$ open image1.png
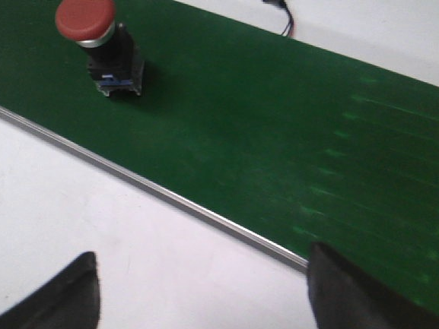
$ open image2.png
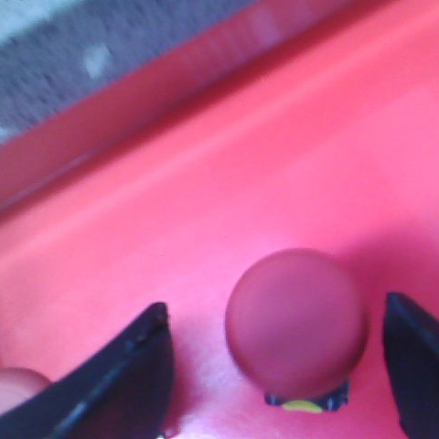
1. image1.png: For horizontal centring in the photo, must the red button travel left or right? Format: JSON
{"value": "right"}
